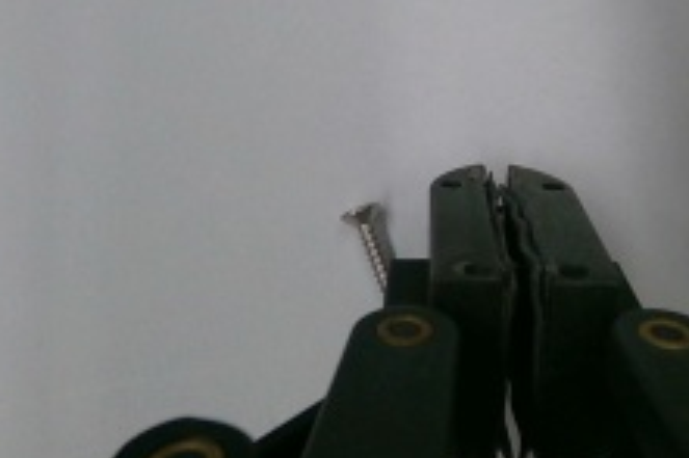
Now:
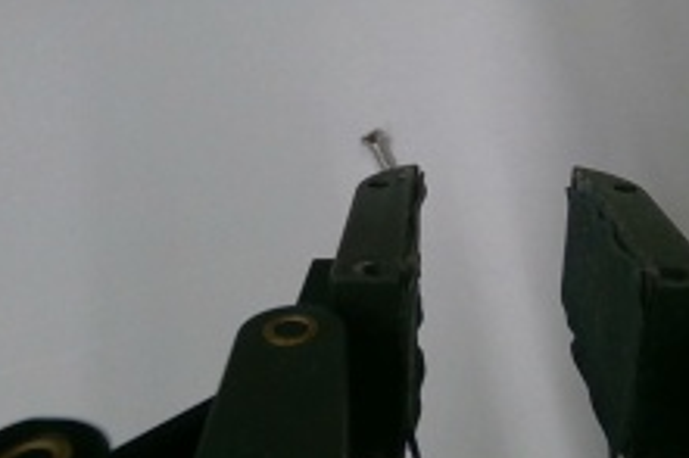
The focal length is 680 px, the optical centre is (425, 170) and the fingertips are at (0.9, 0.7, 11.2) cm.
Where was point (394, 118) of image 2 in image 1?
[388, 187]
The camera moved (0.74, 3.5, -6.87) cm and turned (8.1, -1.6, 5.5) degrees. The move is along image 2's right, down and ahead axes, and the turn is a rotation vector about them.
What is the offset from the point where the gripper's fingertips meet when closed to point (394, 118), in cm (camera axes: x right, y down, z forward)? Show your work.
Same point in image 1: (388, 187)
Lens distortion: small
Corrected for the turn = (388, 187) rotated by (-8.1, 1.6, -5.5) degrees = (413, 287)
Disparity in y = 287 - 118 = 169 px
Pixels from centre = 287 - 170 = 117 px
Depth = (focal length × move down - pixels from centre × move ahead) / disparity = (680 × 3.5 - 117 × (-6.87)) / 169 = (2380 - (-803.79)) / 169 = 3183.79 / 169 = 18.8 cm
Right of the camera = (x - centre x) × depth / focal length = (394 - 425) × 18.8 / 680 = -0.9 cm
Down from the camera = (y - centre y) × depth / focal length = (118 - 170) × 18.8 / 680 = -1.4 cm
Offset = (right, down, depth) - fingertips = (-0.9, -1.4, 18.8) - (0.9, 0.7, 11.2) = (-1.8, -2.1, 7.6) cm
Between the fingers? no
